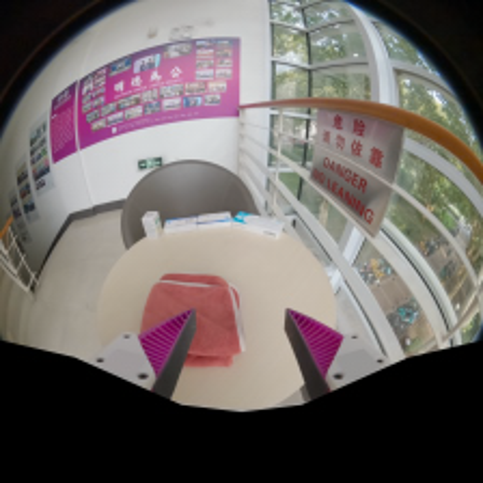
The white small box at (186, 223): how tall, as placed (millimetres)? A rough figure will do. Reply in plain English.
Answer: Its top is 18 mm up.
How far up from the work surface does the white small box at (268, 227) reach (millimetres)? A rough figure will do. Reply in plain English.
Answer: Its top is 24 mm up.
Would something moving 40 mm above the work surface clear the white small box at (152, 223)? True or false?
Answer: False
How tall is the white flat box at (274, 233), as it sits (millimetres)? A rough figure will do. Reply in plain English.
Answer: It's 16 mm tall.
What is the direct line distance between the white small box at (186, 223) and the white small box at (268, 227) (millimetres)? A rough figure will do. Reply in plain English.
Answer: 262 mm or so.
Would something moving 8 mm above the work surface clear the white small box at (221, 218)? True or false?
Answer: False
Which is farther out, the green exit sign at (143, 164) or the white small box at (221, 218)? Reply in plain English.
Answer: Looks like the green exit sign.
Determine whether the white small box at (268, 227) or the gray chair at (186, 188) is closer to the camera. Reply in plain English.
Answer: It's the white small box.
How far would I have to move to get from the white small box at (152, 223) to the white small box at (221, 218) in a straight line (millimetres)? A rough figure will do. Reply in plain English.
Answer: Roughly 223 mm in a straight line.
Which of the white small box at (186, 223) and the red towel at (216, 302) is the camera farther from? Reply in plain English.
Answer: Farther: the white small box
